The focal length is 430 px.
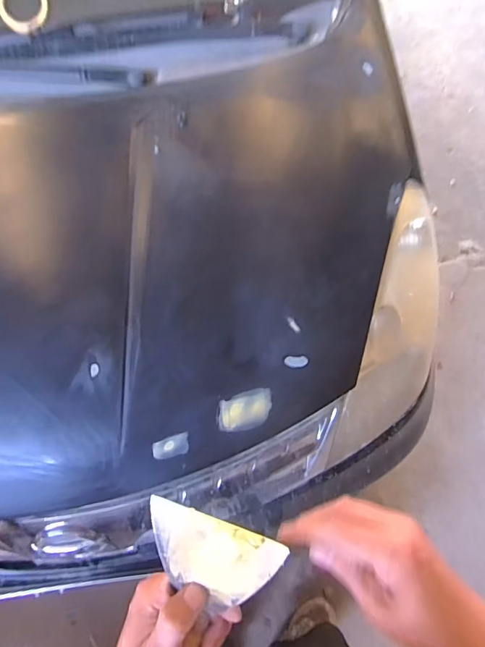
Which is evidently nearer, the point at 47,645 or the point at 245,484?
the point at 245,484

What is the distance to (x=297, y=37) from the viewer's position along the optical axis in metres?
0.90

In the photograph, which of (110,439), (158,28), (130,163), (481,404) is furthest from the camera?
(481,404)

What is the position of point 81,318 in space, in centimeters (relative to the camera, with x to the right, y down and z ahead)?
(-24.6, -0.7, 66.3)

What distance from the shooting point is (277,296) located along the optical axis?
67.9 centimetres

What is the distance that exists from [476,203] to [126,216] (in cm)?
192.6

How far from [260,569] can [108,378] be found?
41.0 cm

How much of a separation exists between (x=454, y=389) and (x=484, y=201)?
1.03 m

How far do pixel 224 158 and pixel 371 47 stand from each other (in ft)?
1.36

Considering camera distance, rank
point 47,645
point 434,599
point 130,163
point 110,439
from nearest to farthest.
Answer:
point 434,599 < point 110,439 < point 130,163 < point 47,645

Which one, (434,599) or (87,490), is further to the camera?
(87,490)

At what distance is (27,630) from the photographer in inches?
51.78

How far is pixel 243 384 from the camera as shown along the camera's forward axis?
66.3 centimetres

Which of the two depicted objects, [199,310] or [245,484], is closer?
[199,310]

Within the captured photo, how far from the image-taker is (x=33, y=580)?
854 mm

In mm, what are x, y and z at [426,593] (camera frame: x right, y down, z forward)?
(120, 177, 284)

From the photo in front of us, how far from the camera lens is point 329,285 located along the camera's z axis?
708mm

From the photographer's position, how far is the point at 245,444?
0.68 meters

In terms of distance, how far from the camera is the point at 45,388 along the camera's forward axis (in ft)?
2.10

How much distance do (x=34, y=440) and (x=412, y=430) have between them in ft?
2.41

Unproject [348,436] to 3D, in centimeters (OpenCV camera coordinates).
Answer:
(20.0, 21.4, 82.0)

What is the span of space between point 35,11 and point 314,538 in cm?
107.0

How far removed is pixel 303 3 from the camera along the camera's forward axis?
90.8 cm
